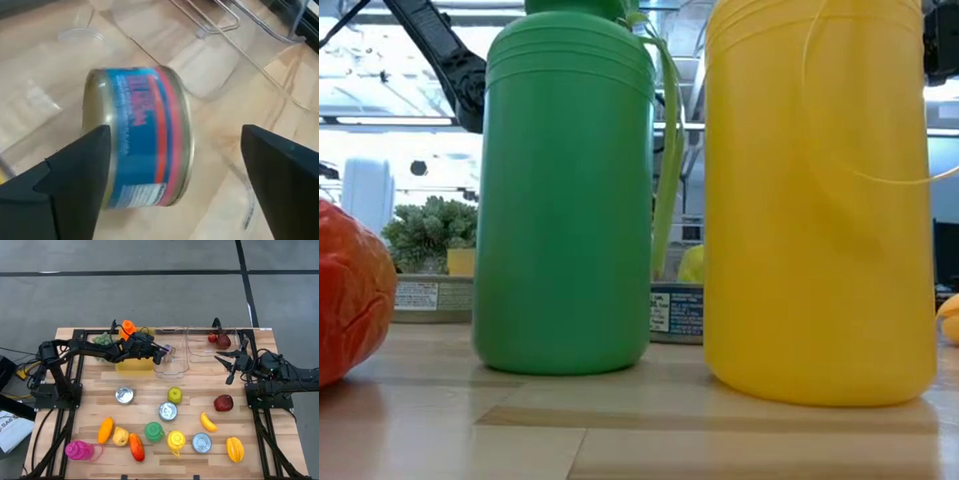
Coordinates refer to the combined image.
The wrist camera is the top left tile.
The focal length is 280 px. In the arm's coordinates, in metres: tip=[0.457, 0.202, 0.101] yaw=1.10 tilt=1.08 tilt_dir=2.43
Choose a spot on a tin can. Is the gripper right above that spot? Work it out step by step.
Tin can: at (139, 133)
Going straight down, the gripper lands at: (155, 161)
Error right in the image ≈ -0.009 m
Error up in the image ≈ 0.010 m
Image right, in the arm's axes = (cos(yaw), sin(yaw)) = (cos(1.10), sin(1.10)) = (0.454, 0.891)
Image up, in the arm's axes = (-sin(yaw), cos(yaw)) = (-0.891, 0.454)
Move = error right × image right + error up × image up = -0.009 × (0.454, 0.891) + 0.010 × (-0.891, 0.454) = (-0.013, -0.003) m
Target = tip + move = (0.457, 0.202) + (-0.013, -0.003) = (0.444, 0.199) m
Length of the move = √((-0.013)² + (-0.003)²) = 0.013 m
Lined up (within 0.02 m)? 0.013 < 0.02, so yes
